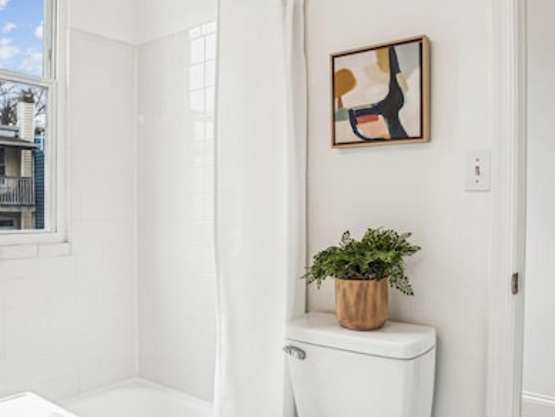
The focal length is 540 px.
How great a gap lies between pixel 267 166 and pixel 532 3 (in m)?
2.03

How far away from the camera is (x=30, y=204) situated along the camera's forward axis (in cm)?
236

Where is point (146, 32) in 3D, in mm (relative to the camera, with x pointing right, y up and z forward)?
(-665, 891, 2654)

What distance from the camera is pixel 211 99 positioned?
2.38 m

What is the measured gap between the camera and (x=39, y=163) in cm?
239

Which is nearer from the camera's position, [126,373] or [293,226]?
[293,226]

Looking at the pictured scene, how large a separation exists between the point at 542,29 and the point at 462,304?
199cm

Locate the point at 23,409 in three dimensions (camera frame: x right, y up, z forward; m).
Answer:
(-0.67, -0.53, 1.42)

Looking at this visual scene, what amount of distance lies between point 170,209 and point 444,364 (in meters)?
1.41

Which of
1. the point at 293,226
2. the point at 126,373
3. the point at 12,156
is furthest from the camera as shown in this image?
the point at 126,373

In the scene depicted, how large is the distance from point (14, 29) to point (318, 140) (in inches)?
57.1

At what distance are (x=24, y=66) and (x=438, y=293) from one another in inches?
76.5

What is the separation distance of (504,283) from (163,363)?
65.7 inches

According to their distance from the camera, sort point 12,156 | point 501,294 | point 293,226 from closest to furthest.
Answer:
point 501,294 → point 293,226 → point 12,156

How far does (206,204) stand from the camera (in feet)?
7.94

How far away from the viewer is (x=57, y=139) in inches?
95.2

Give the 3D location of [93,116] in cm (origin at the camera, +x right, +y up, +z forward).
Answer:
(-88, 44, 252)

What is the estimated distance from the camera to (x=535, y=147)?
3.00 metres

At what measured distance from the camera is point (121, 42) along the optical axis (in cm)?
263

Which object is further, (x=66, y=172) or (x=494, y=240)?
(x=66, y=172)

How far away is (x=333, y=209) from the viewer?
1.96 m

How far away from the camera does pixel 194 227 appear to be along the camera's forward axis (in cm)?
247

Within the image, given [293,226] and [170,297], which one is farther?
[170,297]
